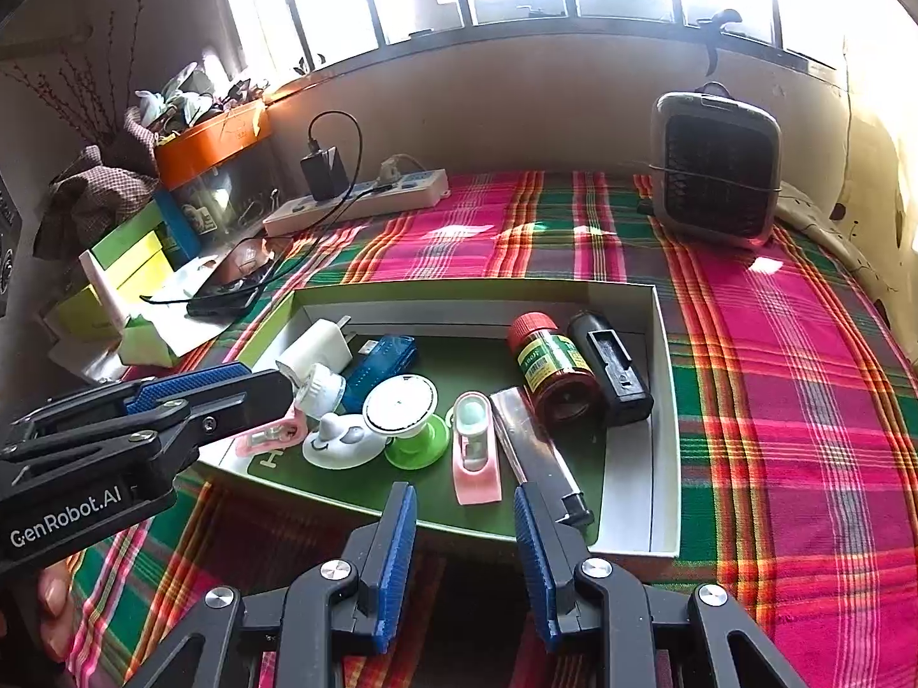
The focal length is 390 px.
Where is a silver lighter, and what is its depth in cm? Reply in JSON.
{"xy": [537, 453], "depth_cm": 16.5}
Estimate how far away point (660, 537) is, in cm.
12.8
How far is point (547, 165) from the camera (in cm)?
46.8
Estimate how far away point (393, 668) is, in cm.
12.6
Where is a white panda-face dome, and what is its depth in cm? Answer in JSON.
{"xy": [343, 444], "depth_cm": 17.4}
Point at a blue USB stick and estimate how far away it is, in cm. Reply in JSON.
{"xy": [384, 364], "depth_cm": 21.6}
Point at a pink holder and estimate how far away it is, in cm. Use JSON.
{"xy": [477, 453], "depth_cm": 16.0}
